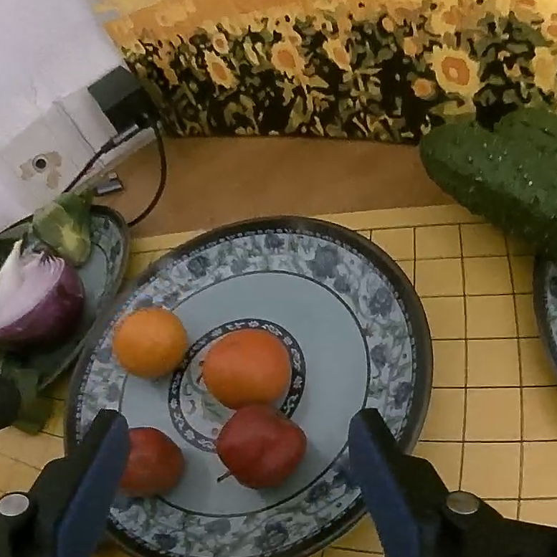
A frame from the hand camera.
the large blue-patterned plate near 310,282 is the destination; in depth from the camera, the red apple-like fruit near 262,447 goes farther
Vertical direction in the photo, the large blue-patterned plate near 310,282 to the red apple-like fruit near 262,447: down.
